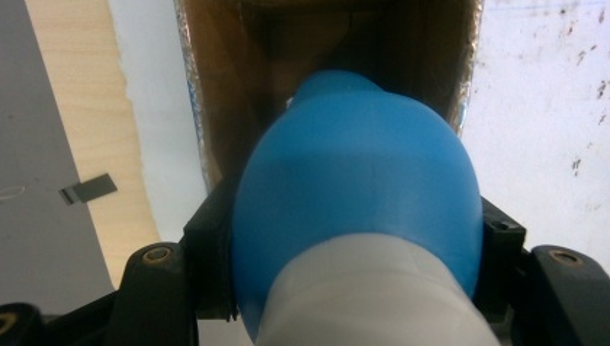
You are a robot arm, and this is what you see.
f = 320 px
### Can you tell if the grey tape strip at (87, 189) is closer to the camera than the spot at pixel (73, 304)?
yes

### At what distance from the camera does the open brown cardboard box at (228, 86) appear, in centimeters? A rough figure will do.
about 15cm

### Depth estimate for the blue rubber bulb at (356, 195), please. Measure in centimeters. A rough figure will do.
about 7cm

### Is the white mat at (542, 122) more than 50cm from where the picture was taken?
no

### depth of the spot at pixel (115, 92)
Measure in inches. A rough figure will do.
about 11in

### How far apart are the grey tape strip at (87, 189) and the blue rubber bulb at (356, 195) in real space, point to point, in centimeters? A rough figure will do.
about 35cm

